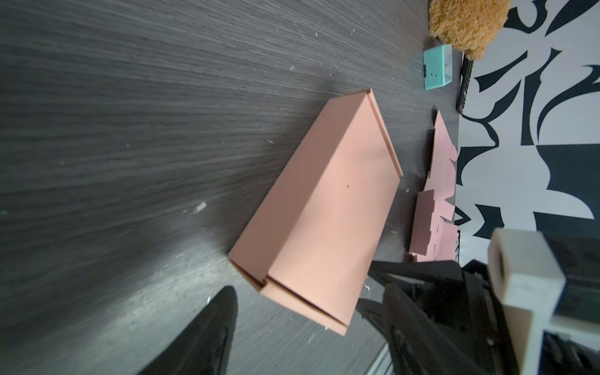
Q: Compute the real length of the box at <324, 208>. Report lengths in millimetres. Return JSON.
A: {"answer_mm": 151}
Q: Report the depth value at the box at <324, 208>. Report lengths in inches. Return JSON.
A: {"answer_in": 5.4}
